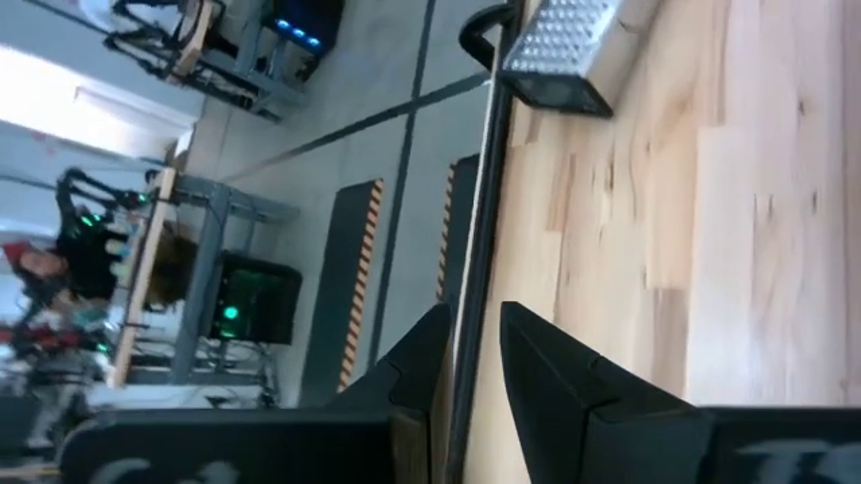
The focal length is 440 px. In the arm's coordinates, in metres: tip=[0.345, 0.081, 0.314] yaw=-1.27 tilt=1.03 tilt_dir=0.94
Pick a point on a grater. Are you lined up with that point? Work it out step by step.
Grater: at (569, 61)
Going straight down, the gripper lands at: (763, 396)
Error right in the picture ≈ -0.064 m
Error up in the picture ≈ 0.318 m
Picture right, in the arm's axes = (cos(yaw), sin(yaw)) = (cos(-1.27), sin(-1.27)) = (0.296, -0.955)
Picture up, in the arm's axes = (-sin(yaw), cos(yaw)) = (0.955, 0.296)
Move = error right * picture right + error up * picture up = -0.064 * (0.296, -0.955) + 0.318 * (0.955, 0.296) = (0.285, 0.155) m
Goal = tip + move = (0.345, 0.081) + (0.285, 0.155) = (0.630, 0.236) m
Distance to move = sqrt(0.285^2 + 0.155^2) = 0.324 m
Lined up (within 0.02 m)? 0.324 >= 0.02, so no
